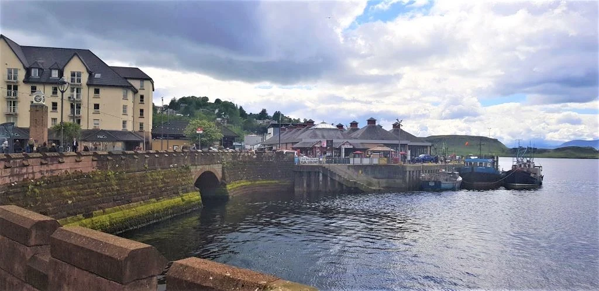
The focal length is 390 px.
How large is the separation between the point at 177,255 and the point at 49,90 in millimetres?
49893

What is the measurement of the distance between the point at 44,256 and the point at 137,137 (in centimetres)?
5833

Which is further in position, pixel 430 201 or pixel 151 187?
pixel 430 201

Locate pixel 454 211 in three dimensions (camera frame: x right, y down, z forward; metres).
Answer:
(15.71, 6.68, 39.34)

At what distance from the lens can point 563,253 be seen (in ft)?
75.3

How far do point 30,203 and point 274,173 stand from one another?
37.7m

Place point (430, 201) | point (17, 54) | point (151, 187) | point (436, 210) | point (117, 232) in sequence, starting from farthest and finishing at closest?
point (17, 54) > point (430, 201) > point (436, 210) > point (151, 187) > point (117, 232)

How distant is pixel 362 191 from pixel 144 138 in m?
34.6

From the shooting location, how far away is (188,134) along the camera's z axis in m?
71.9

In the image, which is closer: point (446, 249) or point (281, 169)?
point (446, 249)

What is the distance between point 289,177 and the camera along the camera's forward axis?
55.4 m

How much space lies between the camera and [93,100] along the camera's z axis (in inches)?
2334

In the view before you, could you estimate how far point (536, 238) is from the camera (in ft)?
88.9

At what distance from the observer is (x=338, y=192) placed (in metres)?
53.6

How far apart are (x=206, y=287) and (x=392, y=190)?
58.0m

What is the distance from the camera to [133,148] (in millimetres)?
61562

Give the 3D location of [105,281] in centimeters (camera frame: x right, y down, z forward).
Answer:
(-215, 150, 429)

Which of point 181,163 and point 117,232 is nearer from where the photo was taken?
point 117,232

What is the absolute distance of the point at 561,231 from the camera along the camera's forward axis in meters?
29.7

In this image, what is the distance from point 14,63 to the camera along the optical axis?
5572 cm

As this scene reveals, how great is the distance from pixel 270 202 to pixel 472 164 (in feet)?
162

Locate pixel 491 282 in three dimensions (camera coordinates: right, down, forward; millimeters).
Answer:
(8723, 6246, 17641)

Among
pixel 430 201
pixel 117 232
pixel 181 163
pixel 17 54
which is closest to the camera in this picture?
pixel 117 232
